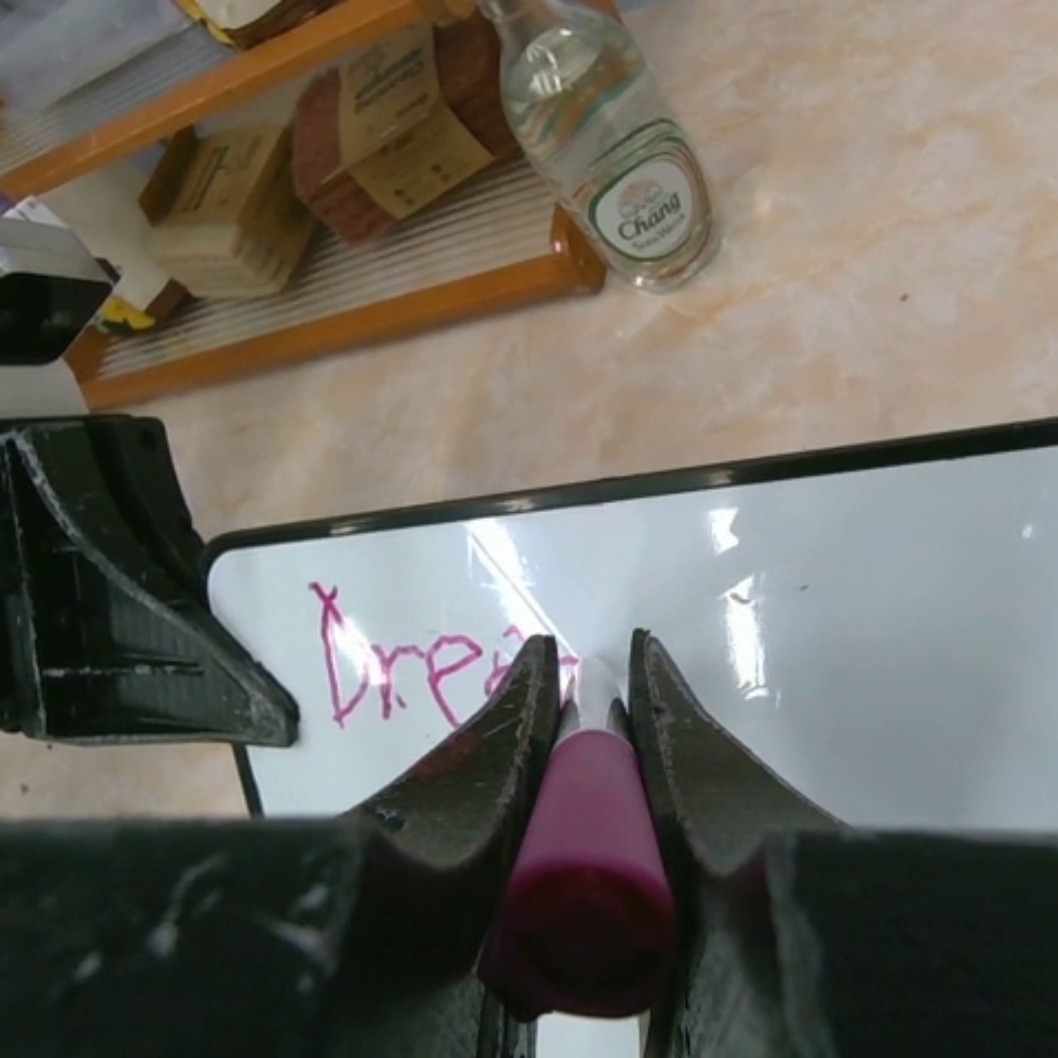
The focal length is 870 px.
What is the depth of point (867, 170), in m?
0.412
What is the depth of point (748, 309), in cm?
41.2
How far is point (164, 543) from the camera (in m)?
0.279
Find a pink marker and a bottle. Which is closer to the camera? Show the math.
Pink marker: at (583, 937), depth: about 6.9 cm
Bottle: at (591, 120), depth: about 35.8 cm
Comparison: 6.9 < 35.8
Closer to the camera: pink marker
